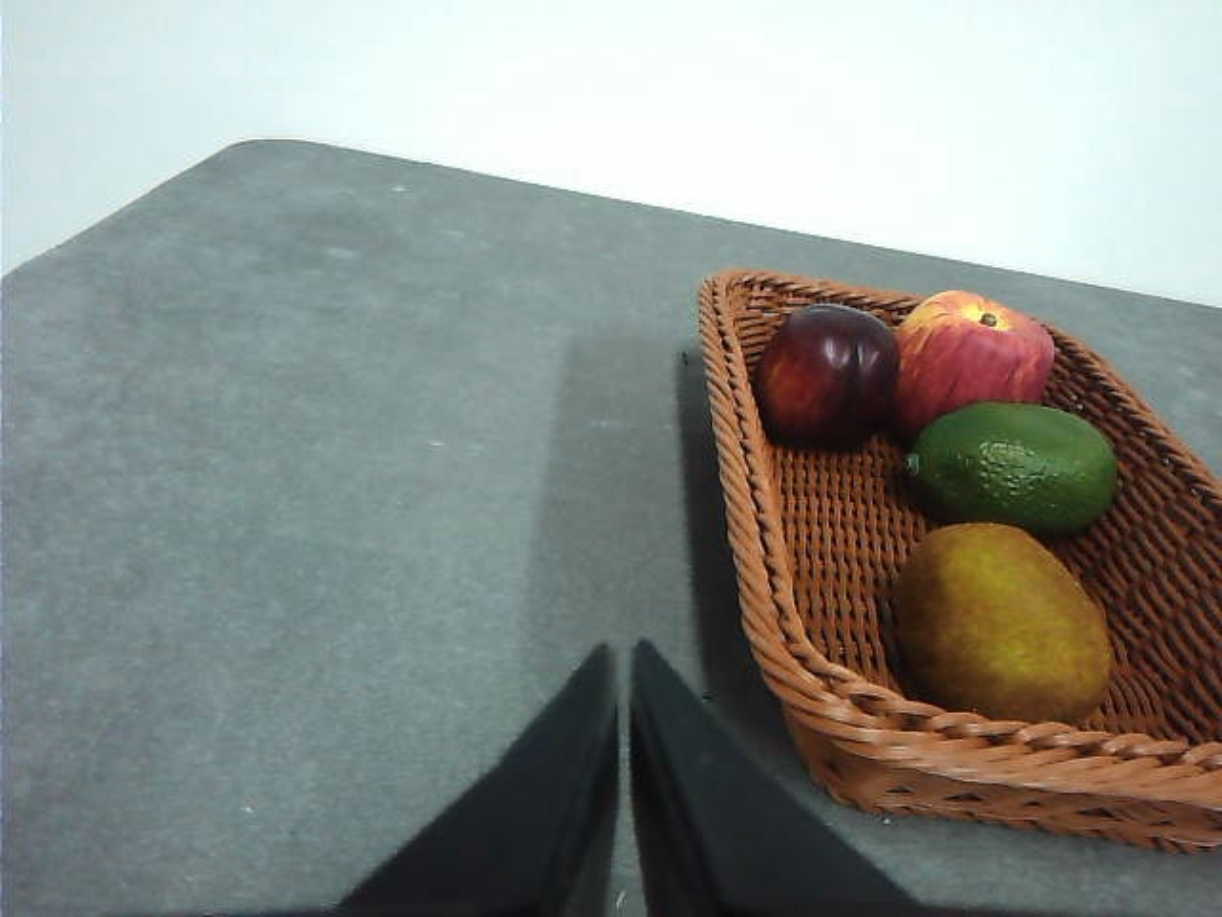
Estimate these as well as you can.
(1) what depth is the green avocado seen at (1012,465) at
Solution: The depth is 33.9 cm.
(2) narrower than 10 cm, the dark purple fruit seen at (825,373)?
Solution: Yes.
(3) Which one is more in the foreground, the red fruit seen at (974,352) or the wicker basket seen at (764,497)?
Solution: the wicker basket
